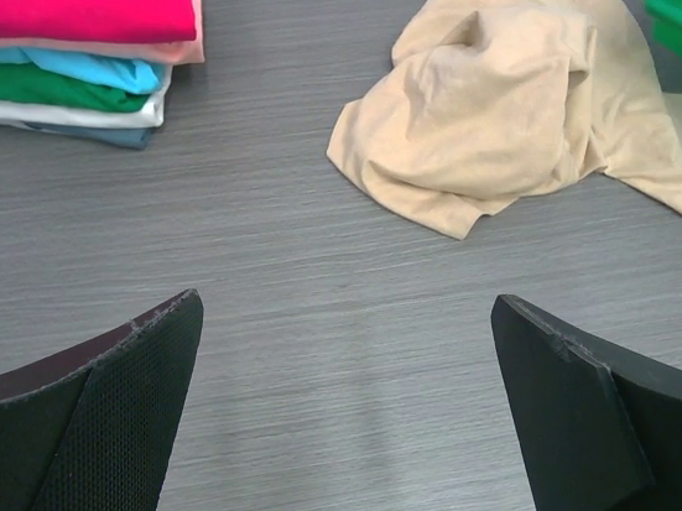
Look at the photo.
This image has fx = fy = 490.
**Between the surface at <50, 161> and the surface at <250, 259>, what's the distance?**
23.7 cm.

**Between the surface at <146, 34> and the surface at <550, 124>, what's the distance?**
34.8 cm.

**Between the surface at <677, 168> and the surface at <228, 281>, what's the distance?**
45.0 cm.

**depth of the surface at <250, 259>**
44.6 cm.

